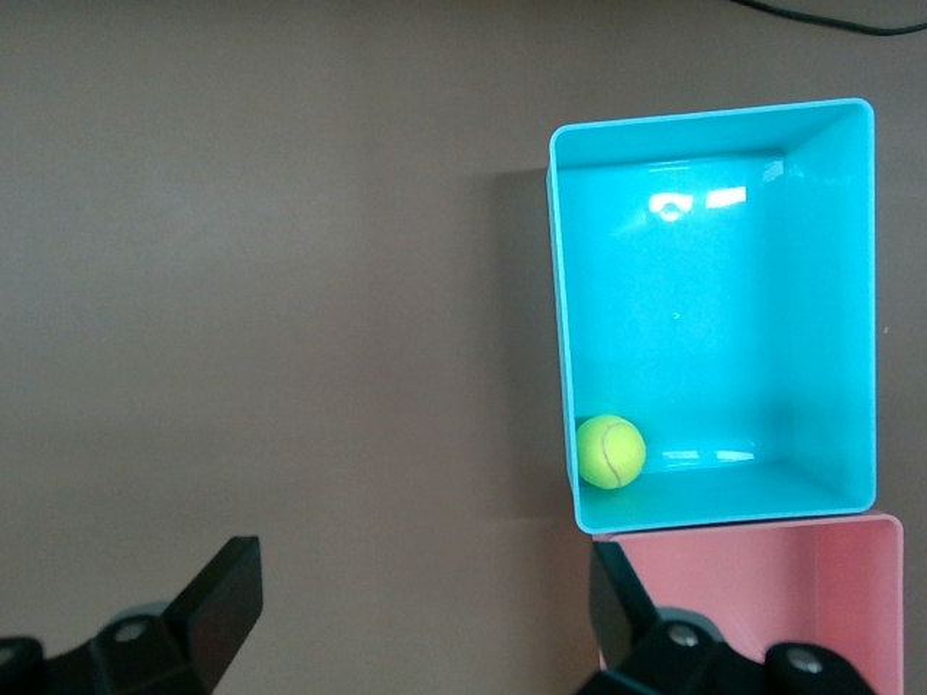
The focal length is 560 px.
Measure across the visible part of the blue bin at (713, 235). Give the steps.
Real span: about 31.8 cm
Edges: (708, 113), (735, 520)
Span in pixels = sqrt((735 - 708)^2 + (520 - 113)^2) = 408 px
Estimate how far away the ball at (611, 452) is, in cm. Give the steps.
Real span: about 6.3 cm
Edges: (611, 416), (611, 488)
Span in pixels = 488 - 416 = 72 px
Distance = focal length * real span / span in pixels = 560 * 6.3 / 72 = 49.0 cm
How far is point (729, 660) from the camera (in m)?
0.10
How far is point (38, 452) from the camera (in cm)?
55.7
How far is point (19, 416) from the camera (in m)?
0.55
